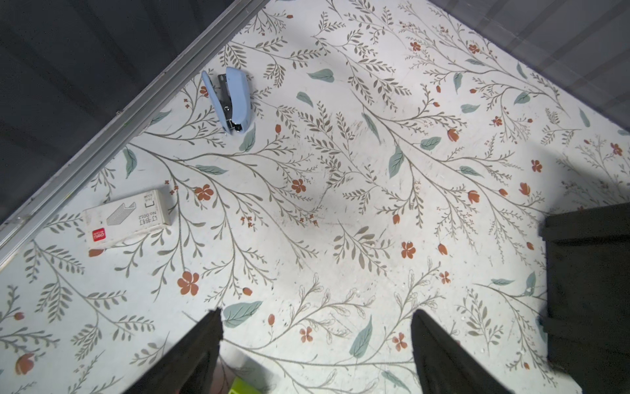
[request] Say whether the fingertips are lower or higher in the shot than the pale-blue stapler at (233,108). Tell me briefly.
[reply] The fingertips are lower in the shot.
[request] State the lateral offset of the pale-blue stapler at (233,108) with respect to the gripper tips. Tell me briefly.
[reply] Something like 77mm to the left.
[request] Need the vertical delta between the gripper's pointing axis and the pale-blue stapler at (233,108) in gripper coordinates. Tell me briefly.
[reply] Target offset 63mm up.
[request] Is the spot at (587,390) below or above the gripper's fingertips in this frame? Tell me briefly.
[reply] In the frame, the spot at (587,390) is below the gripper's fingertips.
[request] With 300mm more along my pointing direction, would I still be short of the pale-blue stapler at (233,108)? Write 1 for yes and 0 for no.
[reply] 0
